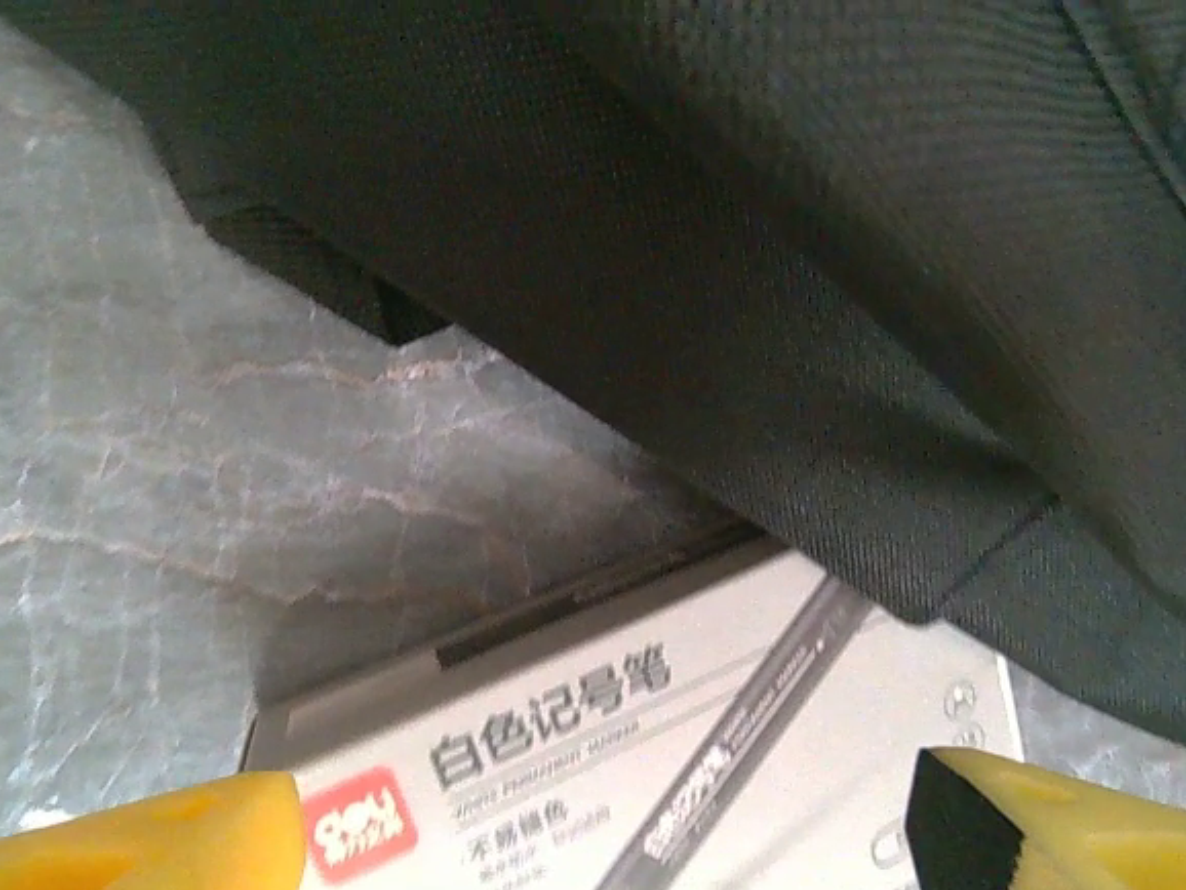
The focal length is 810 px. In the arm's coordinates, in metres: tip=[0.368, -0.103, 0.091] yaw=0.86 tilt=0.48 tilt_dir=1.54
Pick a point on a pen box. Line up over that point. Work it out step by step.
Pen box: pixel (563, 759)
Going straight down, the gripper lands at: (500, 657)
Error right in the image ≈ 0.009 m
Error up in the image ≈ -0.018 m
Image right, in the arm's axes = (cos(yaw), sin(yaw)) = (cos(0.86), sin(0.86)) = (0.652, 0.758)
Image up, in the arm's axes = (-sin(yaw), cos(yaw)) = (-0.758, 0.652)
Move = error right × image right + error up × image up = 0.009 × (0.652, 0.758) + (-0.018) × (-0.758, 0.652) = (0.020, -0.005) m
Goal = tip + move = (0.368, -0.103) + (0.020, -0.005) = (0.388, -0.108) m
Length of the move = √(0.020² + (-0.005)²) = 0.021 m
Already lined up (within 0.02 m)? 0.021 ≥ 0.02, so no
